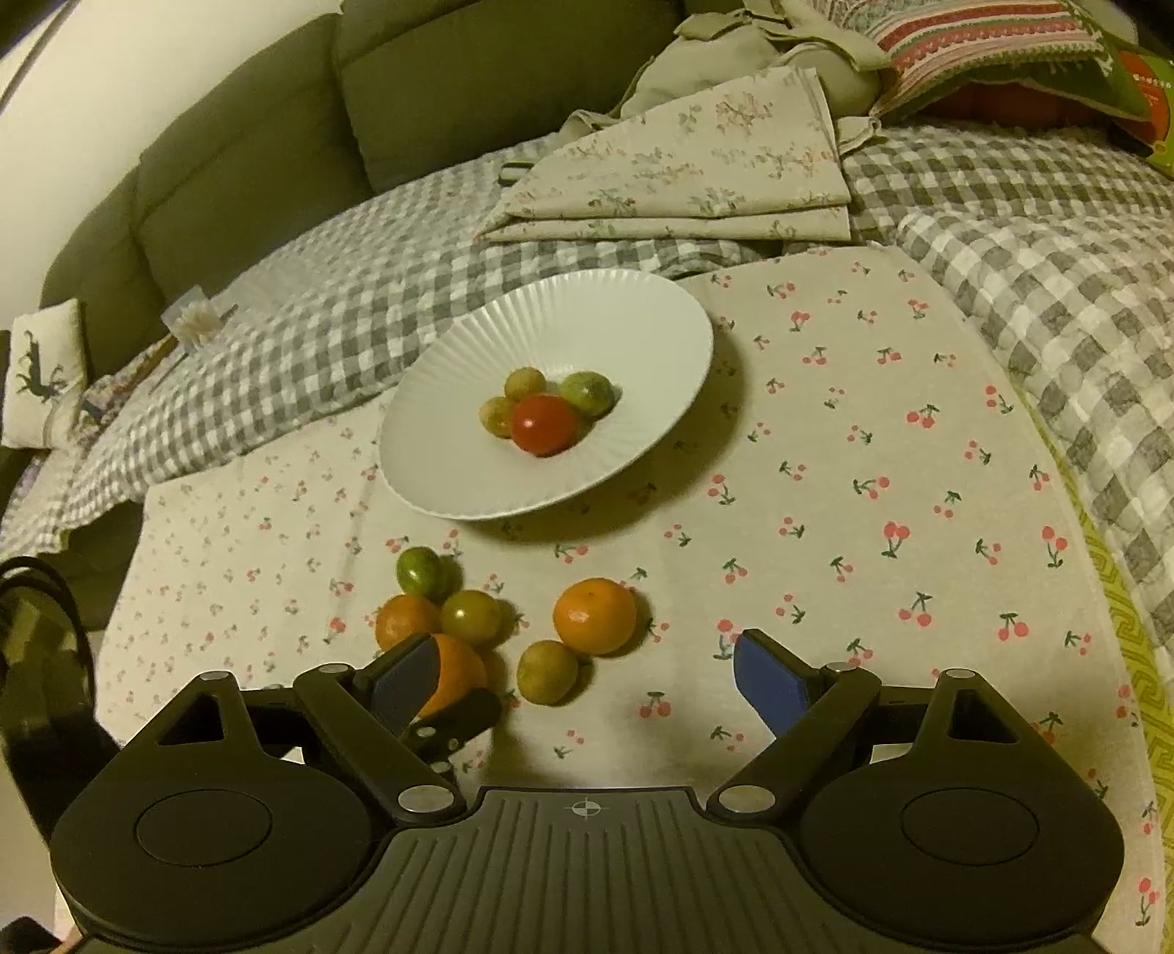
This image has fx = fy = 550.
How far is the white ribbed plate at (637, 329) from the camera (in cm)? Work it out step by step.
Actual span ≈ 21.3 cm
Edge pixels: (384, 477), (703, 309)
Apparent span = √((703 − 384)² + (477 − 309)²) = 361 px
Distance from the camera = focal length × actual span / apparent span = 550 × 21.3 / 361 = 32.5 cm
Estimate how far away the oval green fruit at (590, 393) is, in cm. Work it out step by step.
Actual span ≈ 3.1 cm
Edge pixels: (569, 375), (609, 409)
Apparent span = √((609 − 569)² + (409 − 375)²) = 52 px
Distance from the camera = focal length × actual span / apparent span = 550 × 3.1 / 52 = 32.8 cm
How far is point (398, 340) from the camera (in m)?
0.420
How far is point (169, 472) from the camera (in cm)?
49.9
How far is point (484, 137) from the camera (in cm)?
69.2
